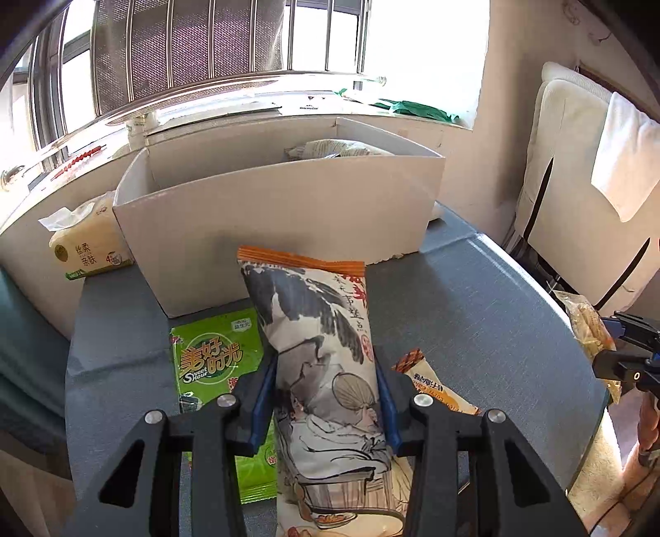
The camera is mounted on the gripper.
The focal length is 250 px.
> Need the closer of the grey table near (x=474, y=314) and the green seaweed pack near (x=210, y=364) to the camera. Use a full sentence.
Measured from the camera, the closer of the grey table near (x=474, y=314) and the green seaweed pack near (x=210, y=364) is the green seaweed pack.
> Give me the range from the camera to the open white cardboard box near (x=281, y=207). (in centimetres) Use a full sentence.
From where the picture was taken, the open white cardboard box near (x=281, y=207) is about 17.4 centimetres away.
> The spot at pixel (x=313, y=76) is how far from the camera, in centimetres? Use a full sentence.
The camera sees the spot at pixel (x=313, y=76) at a depth of 62.9 centimetres.
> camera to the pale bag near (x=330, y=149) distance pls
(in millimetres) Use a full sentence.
The distance from the camera to the pale bag near (x=330, y=149) is 270 millimetres.
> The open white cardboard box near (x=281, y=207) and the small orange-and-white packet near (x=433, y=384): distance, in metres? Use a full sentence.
Taking depth into account, the open white cardboard box near (x=281, y=207) and the small orange-and-white packet near (x=433, y=384) are 0.165 metres apart.
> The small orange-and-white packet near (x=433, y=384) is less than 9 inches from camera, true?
Yes
